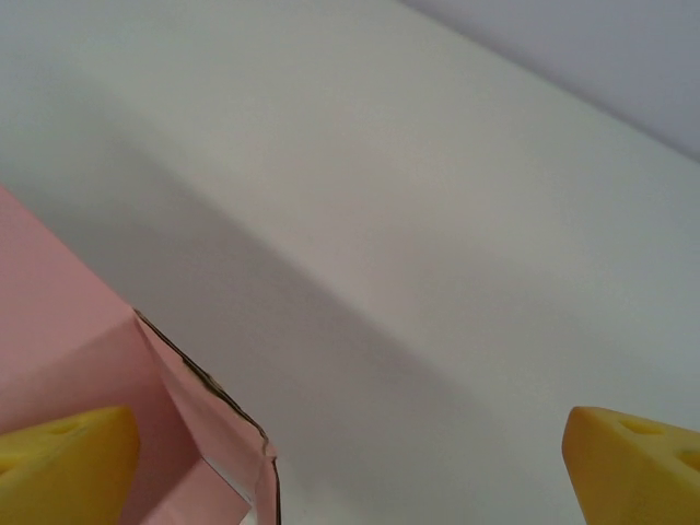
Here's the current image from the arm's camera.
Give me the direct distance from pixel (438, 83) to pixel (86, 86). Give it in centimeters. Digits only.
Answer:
31.0
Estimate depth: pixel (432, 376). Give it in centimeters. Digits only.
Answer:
26.4
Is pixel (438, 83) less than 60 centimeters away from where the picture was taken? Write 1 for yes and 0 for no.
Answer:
1
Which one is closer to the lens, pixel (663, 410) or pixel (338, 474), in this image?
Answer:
pixel (338, 474)
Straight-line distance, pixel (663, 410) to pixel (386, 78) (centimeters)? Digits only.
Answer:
35.1
